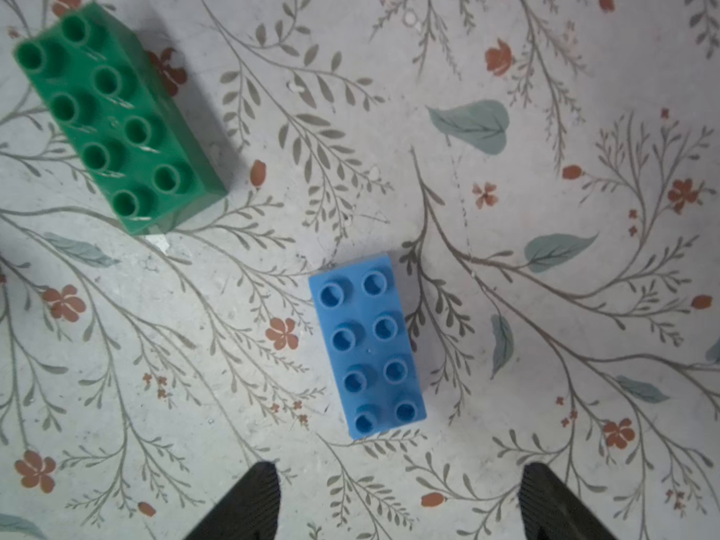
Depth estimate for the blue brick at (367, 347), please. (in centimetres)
about 13.5 cm
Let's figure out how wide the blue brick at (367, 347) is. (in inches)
about 1.2 in
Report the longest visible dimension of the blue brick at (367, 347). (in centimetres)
about 6.4 cm
